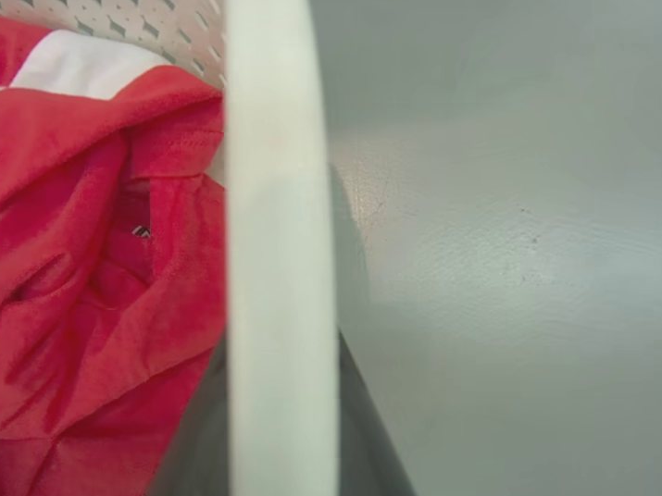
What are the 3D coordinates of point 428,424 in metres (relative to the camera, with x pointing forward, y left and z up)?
(0.194, -0.043, -0.076)

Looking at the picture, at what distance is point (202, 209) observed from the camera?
152mm

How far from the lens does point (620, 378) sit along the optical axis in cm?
18.5

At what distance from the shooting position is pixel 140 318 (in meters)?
0.135

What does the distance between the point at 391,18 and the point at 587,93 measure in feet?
0.291

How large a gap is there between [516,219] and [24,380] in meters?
0.188

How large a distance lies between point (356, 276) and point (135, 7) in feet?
0.410

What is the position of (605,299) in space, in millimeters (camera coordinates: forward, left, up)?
(189, -111, -21)

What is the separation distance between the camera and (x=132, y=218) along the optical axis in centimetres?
15.6

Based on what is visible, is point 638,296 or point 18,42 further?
point 638,296

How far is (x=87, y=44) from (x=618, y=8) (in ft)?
0.684

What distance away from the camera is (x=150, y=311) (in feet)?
0.446

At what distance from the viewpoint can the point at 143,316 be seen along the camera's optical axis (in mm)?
135

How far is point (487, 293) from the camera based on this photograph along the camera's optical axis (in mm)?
194

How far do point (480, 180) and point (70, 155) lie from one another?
0.507 feet

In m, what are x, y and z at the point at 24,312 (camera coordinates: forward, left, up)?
(0.127, 0.090, -0.019)

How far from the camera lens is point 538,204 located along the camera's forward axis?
196 mm

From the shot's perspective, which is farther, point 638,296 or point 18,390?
point 638,296

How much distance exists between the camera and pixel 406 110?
20.7 cm

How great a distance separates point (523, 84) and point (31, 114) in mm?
186

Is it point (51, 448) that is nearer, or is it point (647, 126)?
point (51, 448)
